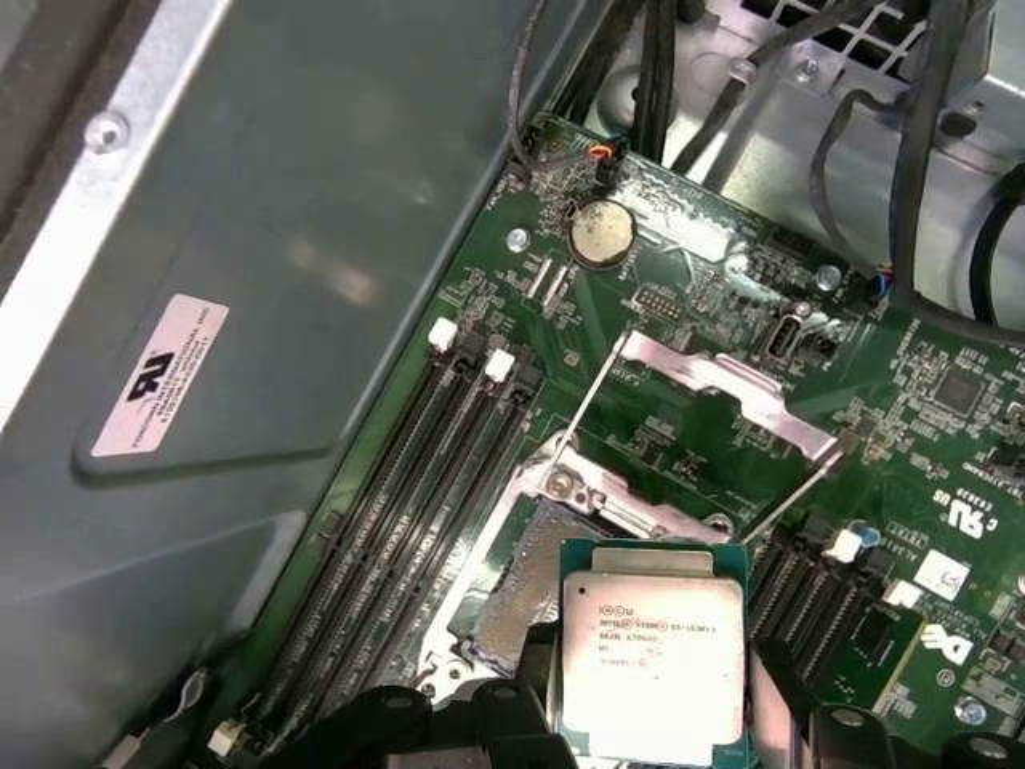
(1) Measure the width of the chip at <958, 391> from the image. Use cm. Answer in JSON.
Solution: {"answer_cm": 1.2}
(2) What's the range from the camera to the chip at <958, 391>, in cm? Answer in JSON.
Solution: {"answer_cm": 19.8}
